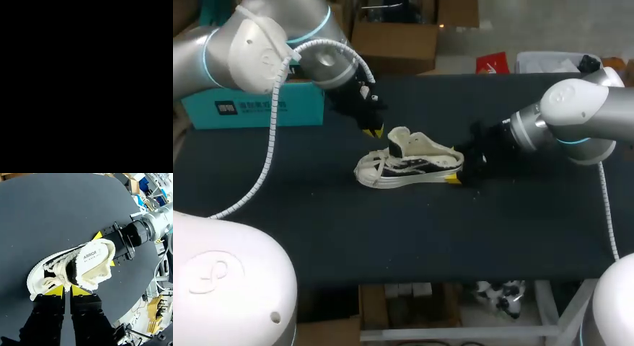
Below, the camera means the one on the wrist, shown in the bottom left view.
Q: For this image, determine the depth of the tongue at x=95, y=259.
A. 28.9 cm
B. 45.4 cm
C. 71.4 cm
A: A
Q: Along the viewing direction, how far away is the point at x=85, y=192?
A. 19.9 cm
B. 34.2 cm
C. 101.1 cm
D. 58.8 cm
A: B
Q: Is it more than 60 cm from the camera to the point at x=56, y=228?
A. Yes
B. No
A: B
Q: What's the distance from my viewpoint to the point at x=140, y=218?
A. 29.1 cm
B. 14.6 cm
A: A
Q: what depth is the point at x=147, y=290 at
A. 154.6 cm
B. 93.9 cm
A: A
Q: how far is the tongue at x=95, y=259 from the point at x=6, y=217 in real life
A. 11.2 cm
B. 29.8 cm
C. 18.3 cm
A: B
